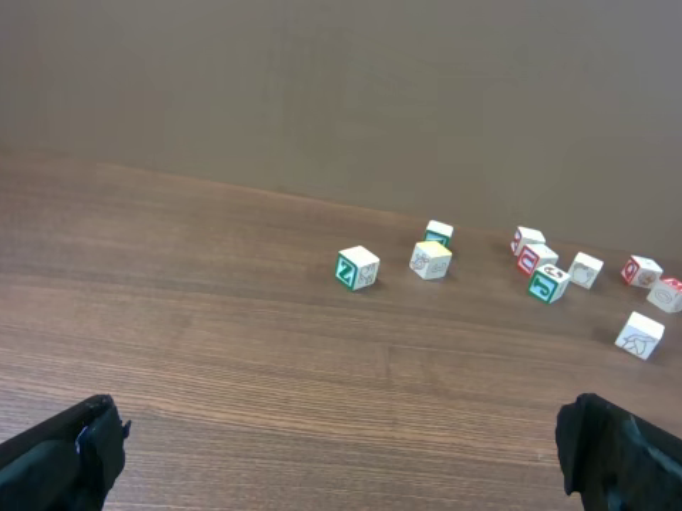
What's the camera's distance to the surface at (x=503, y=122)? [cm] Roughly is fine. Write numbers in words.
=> fifty-eight centimetres
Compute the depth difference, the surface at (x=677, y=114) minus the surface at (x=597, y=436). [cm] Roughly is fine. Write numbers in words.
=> forty-nine centimetres
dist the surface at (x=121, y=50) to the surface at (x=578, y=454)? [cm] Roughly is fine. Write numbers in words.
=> sixty-one centimetres
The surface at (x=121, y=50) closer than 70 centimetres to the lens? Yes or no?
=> yes
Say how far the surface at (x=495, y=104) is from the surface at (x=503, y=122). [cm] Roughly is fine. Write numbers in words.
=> three centimetres
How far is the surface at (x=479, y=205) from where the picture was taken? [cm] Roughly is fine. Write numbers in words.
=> sixty-four centimetres
